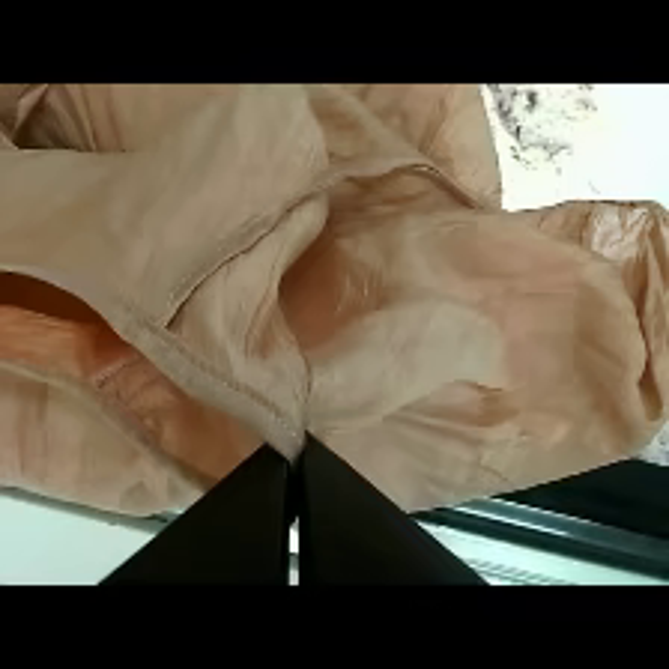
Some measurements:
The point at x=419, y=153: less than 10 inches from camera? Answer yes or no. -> no
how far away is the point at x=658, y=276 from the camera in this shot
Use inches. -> around 13.6 inches
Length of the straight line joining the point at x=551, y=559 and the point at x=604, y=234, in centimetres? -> around 18.5 centimetres
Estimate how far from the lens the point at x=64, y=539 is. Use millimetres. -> around 433 millimetres
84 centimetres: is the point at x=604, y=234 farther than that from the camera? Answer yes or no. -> no
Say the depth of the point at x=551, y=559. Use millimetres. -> around 396 millimetres
